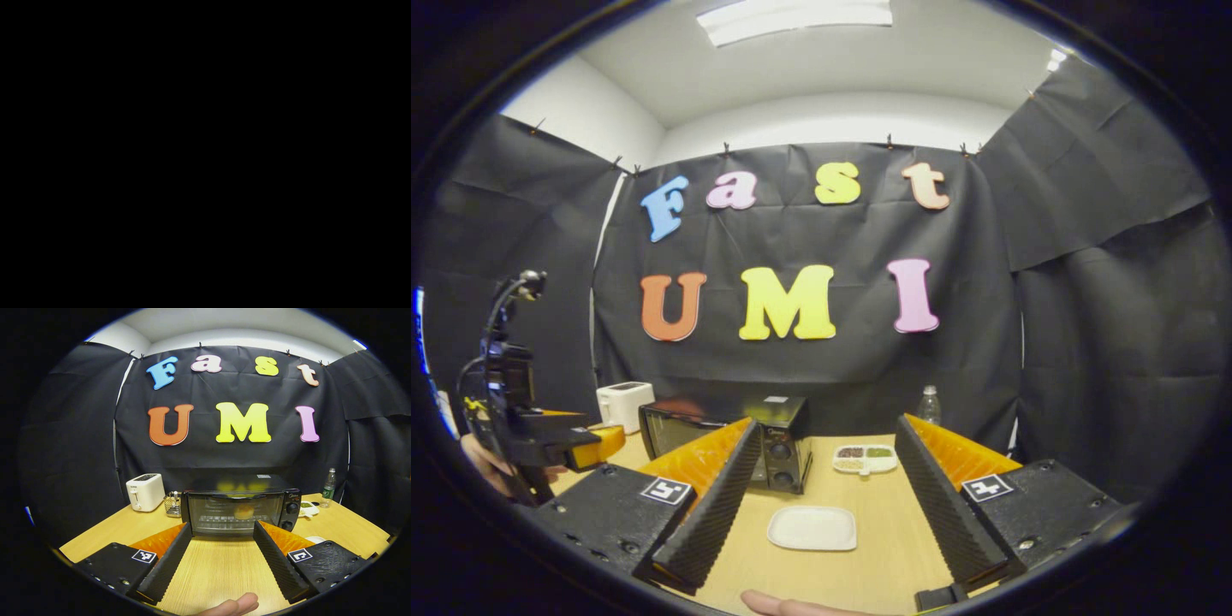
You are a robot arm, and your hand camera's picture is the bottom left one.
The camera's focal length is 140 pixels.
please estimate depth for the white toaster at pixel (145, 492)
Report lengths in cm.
Estimated at 52.8 cm.
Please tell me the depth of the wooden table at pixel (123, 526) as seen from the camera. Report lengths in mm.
395 mm from the camera.
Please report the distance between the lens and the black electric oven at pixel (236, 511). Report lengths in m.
Around 0.340 m.
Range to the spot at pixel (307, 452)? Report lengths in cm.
70.9 cm or so.
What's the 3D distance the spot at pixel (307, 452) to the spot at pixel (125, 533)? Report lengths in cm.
roughly 107.3 cm
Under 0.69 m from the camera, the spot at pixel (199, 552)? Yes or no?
Yes
